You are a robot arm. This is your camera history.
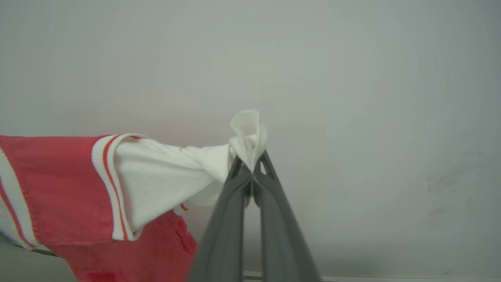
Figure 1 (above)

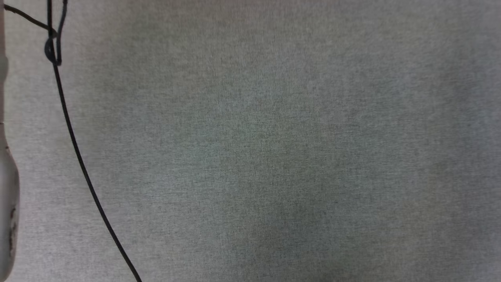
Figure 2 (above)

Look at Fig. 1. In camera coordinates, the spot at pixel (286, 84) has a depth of 29.1 cm.
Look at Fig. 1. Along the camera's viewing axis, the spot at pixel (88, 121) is 34.5 cm out.
